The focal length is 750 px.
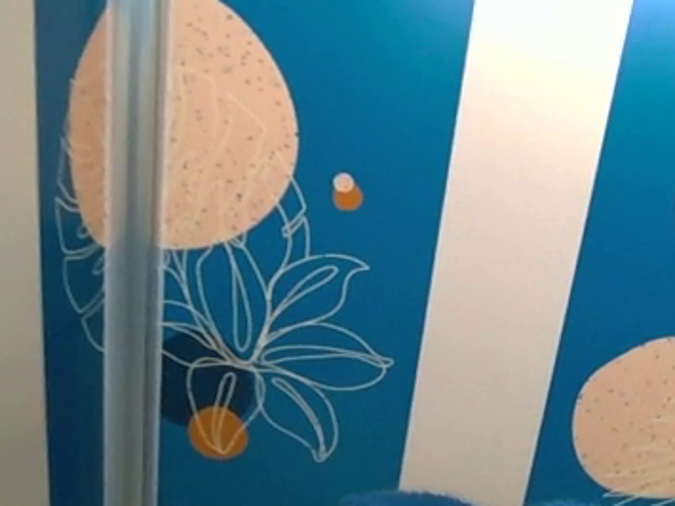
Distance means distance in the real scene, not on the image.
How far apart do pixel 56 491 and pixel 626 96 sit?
0.581 metres

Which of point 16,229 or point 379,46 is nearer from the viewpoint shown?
point 16,229

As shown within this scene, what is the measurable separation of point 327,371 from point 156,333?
6.64 inches

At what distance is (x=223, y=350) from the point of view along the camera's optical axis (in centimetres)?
72.6

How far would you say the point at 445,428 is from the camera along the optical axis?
0.709m

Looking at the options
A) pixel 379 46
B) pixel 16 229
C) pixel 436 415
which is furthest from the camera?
pixel 436 415

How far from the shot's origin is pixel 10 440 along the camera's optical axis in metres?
0.564

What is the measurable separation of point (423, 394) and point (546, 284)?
15.7 cm

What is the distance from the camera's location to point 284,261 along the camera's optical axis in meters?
0.688

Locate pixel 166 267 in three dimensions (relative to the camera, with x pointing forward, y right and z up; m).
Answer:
(0.711, -0.159, -0.014)

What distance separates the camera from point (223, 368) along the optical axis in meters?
0.731

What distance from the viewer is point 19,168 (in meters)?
0.525

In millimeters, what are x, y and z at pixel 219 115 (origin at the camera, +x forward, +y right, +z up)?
(660, -101, 119)

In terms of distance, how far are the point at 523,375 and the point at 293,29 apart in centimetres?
36.7

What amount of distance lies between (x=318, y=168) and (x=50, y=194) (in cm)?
21.8

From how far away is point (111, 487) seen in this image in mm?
751

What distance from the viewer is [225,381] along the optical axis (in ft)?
2.412

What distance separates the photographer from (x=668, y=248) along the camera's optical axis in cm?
62.4

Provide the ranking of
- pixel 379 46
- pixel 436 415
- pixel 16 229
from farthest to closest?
pixel 436 415 > pixel 379 46 > pixel 16 229

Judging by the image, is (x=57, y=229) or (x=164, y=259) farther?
(x=164, y=259)

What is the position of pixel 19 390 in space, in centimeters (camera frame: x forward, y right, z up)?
(56.6, -23.4, -10.2)

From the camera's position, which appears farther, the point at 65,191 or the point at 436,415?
the point at 436,415

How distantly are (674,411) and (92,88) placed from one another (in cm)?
57.6
